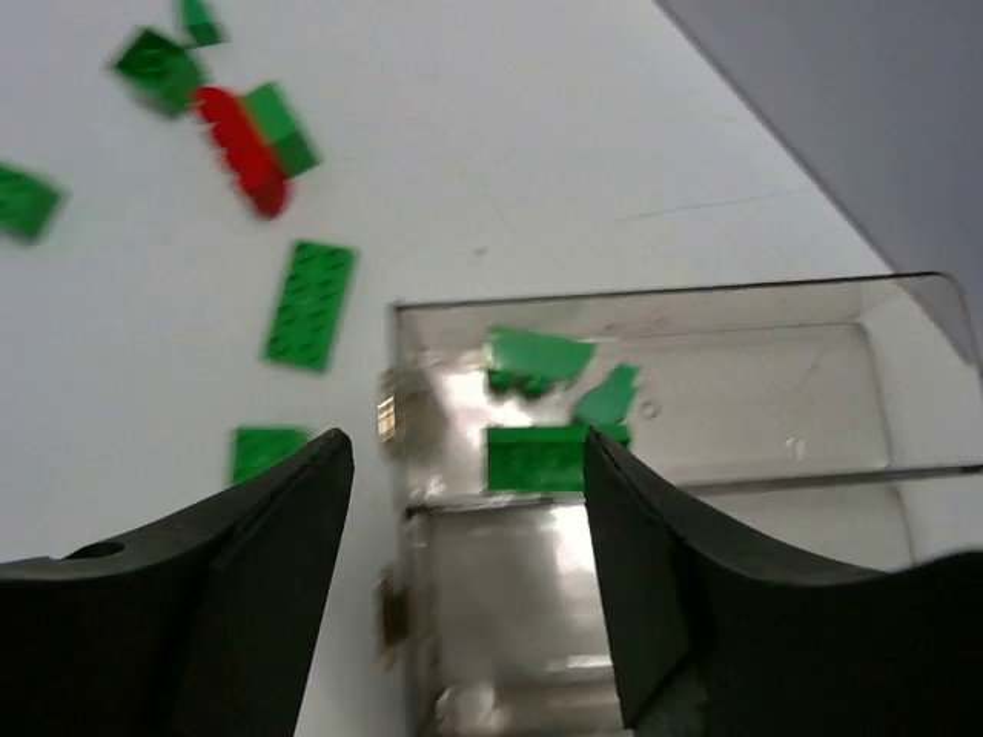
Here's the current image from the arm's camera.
Keeping the gripper fixed, to line up with it the green lego @ [315, 283] would have to be pushed in this view to the right.
Moving the small green brick @ [155, 65] over to the green lego @ [315, 283] requires a horizontal shift in the frame to the right.
Vertical direction of the green lego @ [315, 283] from the small green brick @ [155, 65] in the frame: down
